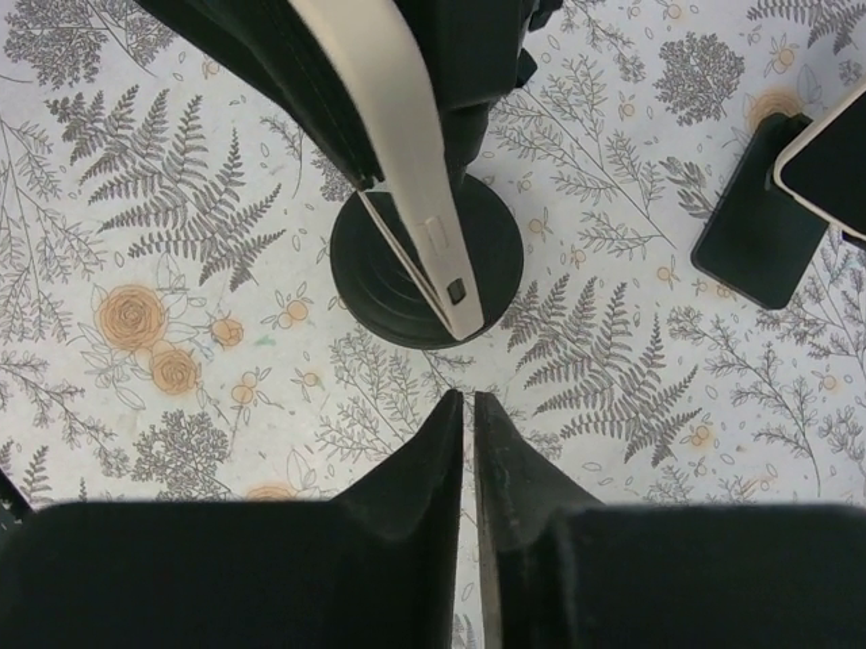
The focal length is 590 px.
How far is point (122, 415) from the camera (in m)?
0.350
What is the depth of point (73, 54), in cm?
34.7
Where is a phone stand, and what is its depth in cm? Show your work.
Position in the image: (767, 233)
Edge pixels: (729, 183), (825, 233)
Size in pixels = √((825 − 729)² + (233 − 183)²) = 108 px
Physical size ≈ 7.1 cm
Distance from the camera = focal length × physical size / size in pixels = 590 × 7.1 / 108 = 38.8 cm
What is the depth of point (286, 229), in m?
0.357
